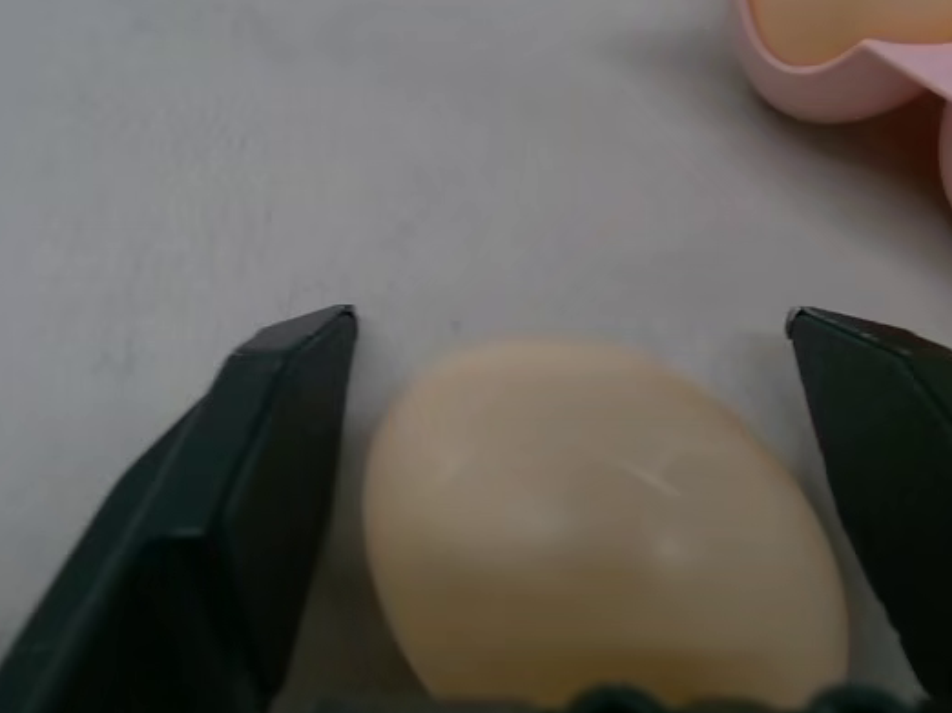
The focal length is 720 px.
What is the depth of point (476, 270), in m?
0.110
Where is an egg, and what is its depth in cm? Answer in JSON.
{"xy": [602, 527], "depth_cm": 6.7}
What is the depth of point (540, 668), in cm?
6.5
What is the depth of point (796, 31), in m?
0.115
